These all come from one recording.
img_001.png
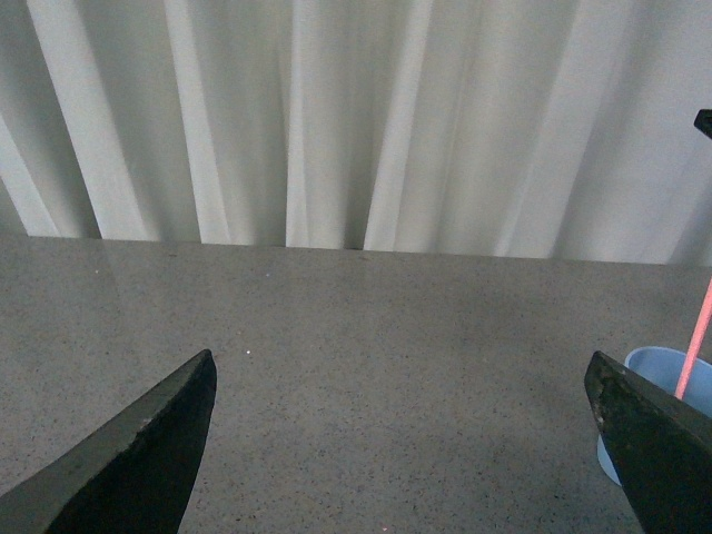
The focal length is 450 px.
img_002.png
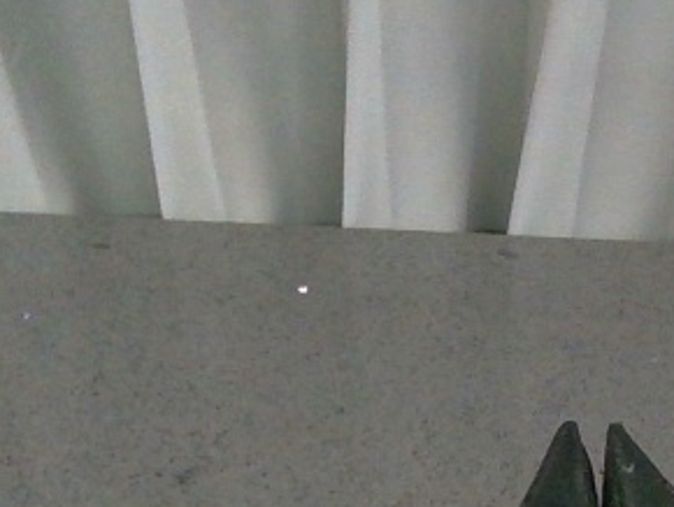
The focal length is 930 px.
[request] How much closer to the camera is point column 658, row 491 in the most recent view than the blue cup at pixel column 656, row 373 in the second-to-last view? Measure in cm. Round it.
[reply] 27 centimetres
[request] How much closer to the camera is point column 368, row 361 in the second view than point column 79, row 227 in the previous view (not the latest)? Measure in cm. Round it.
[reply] 15 centimetres
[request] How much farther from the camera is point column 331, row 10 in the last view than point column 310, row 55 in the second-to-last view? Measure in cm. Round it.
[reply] 11 centimetres
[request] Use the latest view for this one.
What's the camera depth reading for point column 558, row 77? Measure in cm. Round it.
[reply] Approx. 57 centimetres
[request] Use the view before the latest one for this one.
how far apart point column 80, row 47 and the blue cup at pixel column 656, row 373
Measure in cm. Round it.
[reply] Approx. 68 centimetres
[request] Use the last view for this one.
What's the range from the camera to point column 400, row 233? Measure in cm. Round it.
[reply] Approx. 66 centimetres
